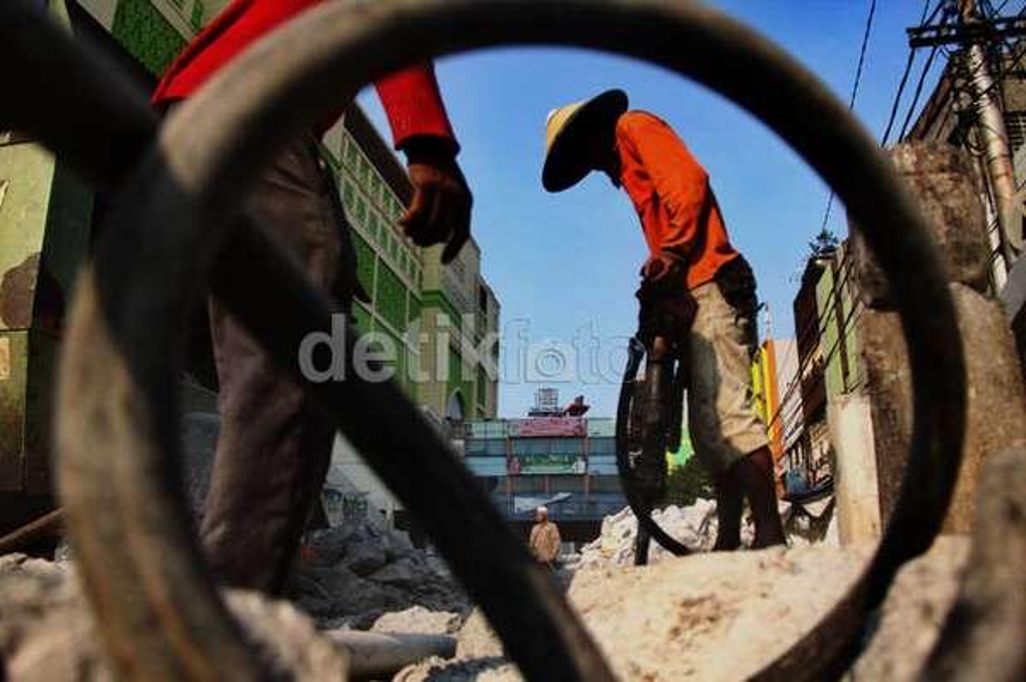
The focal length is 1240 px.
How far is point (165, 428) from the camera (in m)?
1.706
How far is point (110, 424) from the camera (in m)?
1.687
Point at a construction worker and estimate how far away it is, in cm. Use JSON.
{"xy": [683, 289], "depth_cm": 388.5}
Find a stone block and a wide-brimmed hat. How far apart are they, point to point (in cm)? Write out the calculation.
Stone block: pixel (943, 216), depth: about 335.9 cm
Wide-brimmed hat: pixel (575, 135), depth: about 427.2 cm
Offset in the image plane: about 102.0 cm
Depth offset = 427.2 - 335.9 = 91.3 cm
Total distance = sqrt(offset in the image plane^2 + depth offset^2) = sqrt(102.0^2 + 91.3^2) = 136.9 cm
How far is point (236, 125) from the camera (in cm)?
174.2
